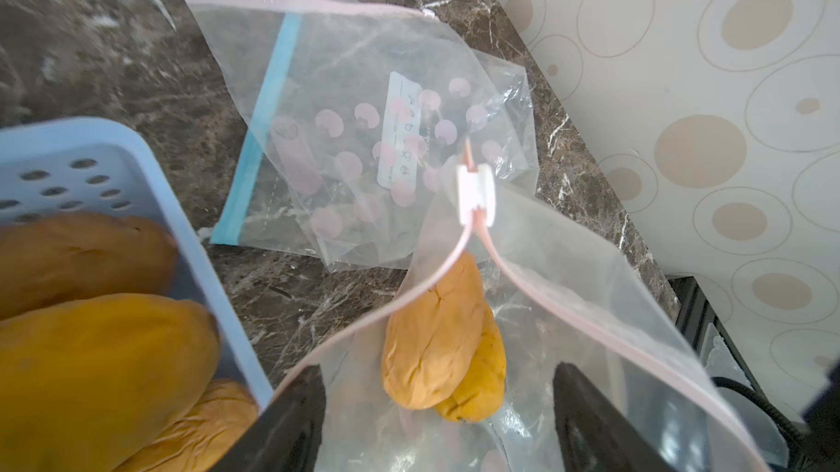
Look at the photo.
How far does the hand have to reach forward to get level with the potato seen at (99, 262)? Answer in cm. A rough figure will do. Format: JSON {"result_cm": 5}
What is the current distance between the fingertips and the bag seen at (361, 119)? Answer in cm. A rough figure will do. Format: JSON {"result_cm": 25}
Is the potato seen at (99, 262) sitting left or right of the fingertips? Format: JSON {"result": "left"}
